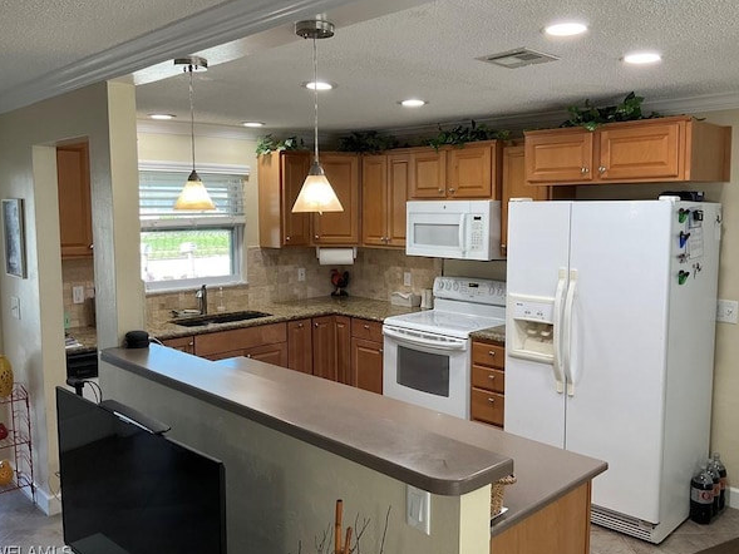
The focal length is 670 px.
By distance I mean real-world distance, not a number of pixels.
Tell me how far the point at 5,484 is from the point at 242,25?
3.36 m

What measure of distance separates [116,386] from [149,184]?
94.8 inches

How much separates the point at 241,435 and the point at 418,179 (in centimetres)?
317

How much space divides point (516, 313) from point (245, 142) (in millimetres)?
2726

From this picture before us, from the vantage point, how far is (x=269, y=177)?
538 cm

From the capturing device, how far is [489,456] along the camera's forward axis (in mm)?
1640

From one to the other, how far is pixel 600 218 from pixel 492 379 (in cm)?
127

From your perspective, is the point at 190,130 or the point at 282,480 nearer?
the point at 282,480

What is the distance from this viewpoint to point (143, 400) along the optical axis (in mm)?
2663

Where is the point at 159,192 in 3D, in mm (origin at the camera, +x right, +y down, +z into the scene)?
(-1546, -626, 4977)

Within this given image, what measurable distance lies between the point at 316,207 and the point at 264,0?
2.22 feet

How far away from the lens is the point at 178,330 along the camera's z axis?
4481 millimetres

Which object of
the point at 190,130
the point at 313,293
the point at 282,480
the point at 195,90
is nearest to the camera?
the point at 282,480

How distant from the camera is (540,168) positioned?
3.99m

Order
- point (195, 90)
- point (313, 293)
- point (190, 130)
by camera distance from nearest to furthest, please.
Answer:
point (195, 90), point (190, 130), point (313, 293)

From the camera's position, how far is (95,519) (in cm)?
232

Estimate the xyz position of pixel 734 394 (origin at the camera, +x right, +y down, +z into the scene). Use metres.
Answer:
(2.07, 0.67, 3.80)

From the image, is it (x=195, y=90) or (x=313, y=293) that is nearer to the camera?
(x=195, y=90)

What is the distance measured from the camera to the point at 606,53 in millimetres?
2606

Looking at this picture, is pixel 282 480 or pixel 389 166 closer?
pixel 282 480

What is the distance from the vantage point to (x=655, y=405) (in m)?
3.36

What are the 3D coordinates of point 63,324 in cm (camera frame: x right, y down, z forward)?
(-169, 26, 374)

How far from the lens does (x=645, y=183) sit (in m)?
3.96
